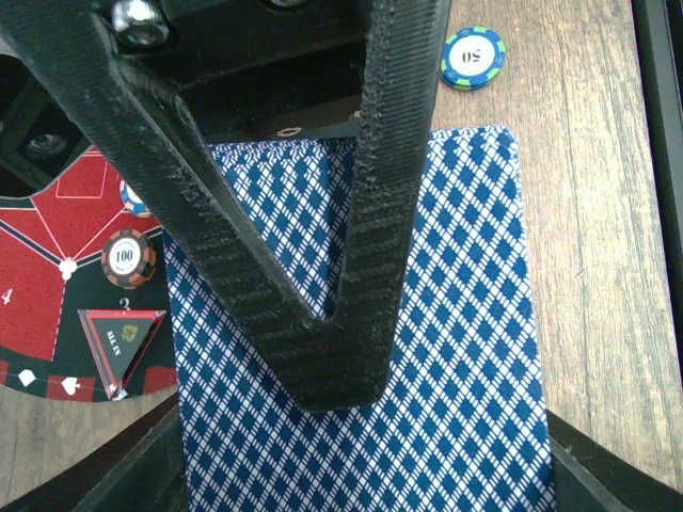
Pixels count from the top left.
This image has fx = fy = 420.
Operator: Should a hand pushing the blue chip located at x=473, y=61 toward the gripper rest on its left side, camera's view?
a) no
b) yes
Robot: a
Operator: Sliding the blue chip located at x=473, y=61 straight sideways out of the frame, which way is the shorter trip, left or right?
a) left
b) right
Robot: b
